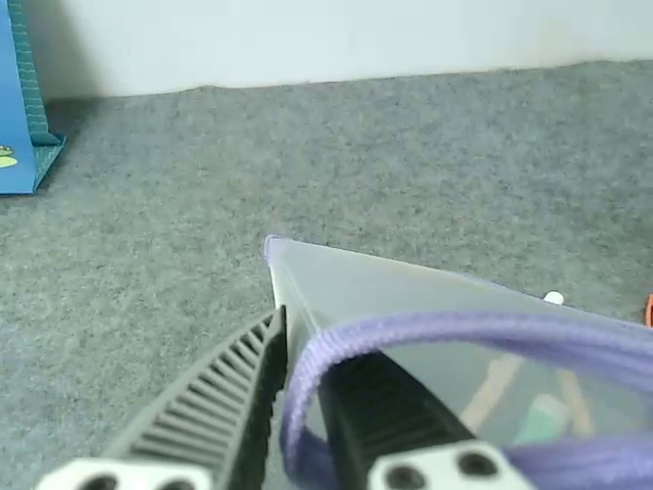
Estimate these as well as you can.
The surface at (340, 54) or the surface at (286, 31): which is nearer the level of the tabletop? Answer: the surface at (340, 54)
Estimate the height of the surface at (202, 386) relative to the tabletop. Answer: approximately 0.188 meters
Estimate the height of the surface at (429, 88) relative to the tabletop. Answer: approximately 0.000 meters
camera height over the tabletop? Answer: approximately 0.283 meters
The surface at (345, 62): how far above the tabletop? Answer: approximately 0.018 meters
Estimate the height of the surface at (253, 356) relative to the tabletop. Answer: approximately 0.181 meters
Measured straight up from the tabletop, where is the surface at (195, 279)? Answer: approximately 0.000 meters
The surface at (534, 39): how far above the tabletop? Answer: approximately 0.029 meters
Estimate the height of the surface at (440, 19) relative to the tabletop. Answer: approximately 0.057 meters
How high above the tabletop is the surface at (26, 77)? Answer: approximately 0.076 meters
